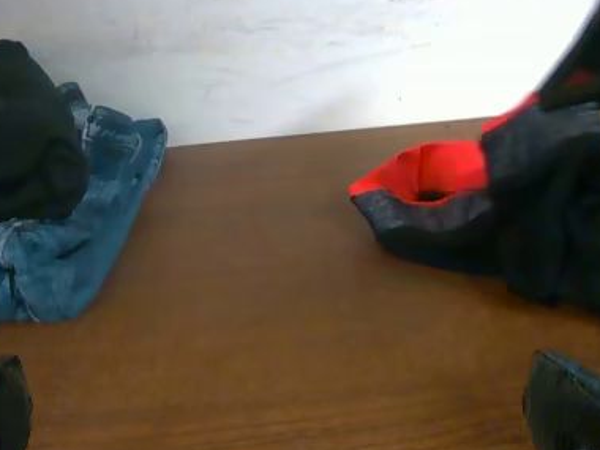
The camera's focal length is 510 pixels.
Q: Could you work out how far sideways the hand must move to line up with the jeans at <24, 269>?
1. left: 17.0 cm 2. right: 17.0 cm
A: 1
Q: Forward distance along the gripper's pointing direction, fingertips to the jeans at <24, 269>?
1. 35.7 cm 2. 21.2 cm 3. 12.6 cm 4. 60.2 cm
A: 2
